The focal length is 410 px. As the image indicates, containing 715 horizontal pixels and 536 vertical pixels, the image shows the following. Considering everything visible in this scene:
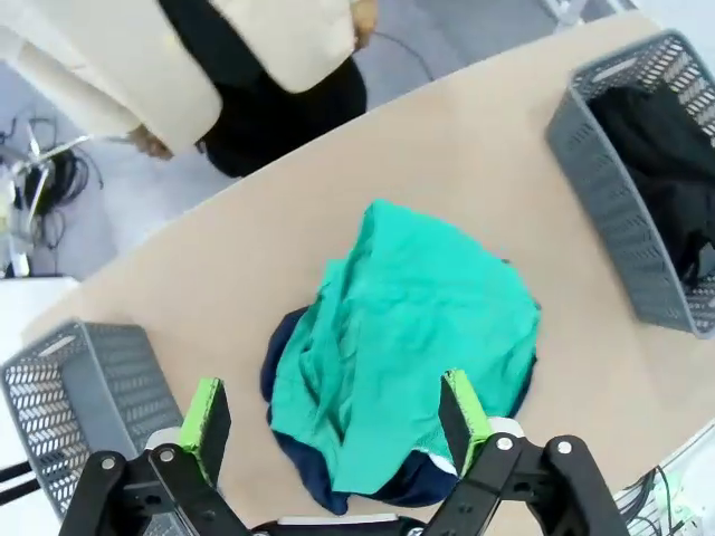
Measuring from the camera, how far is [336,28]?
51.8 centimetres

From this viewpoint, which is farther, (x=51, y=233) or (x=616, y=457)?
(x=51, y=233)

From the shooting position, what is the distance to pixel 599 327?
0.42 metres

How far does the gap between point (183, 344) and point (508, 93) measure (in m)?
0.52

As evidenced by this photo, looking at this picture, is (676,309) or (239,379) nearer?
(676,309)

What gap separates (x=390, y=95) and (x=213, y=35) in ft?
3.50

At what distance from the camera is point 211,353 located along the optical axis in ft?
1.57

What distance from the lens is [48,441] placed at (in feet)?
1.37

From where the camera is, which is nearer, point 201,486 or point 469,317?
point 201,486

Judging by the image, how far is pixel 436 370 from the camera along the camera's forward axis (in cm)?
32.2

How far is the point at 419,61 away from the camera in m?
1.38

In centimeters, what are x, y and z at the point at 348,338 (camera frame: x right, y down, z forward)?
(-0.8, 5.8, 34.6)

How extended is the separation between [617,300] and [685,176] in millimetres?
172

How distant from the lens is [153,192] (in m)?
1.48

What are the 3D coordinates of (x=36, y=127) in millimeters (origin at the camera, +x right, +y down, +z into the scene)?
(-1759, -784, 1614)

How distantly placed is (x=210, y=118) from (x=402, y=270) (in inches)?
16.37

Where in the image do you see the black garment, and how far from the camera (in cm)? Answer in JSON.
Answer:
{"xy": [670, 168], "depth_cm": 33.9}

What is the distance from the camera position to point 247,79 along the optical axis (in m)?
0.51
